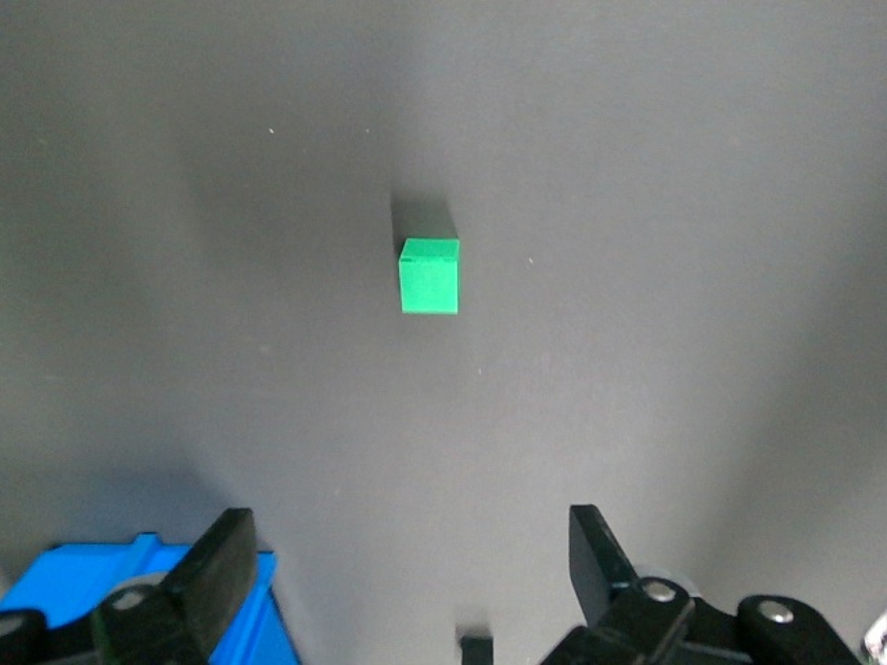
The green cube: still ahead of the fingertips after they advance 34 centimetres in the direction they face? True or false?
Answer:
false
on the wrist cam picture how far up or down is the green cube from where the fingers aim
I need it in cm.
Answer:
up 9.5 centimetres
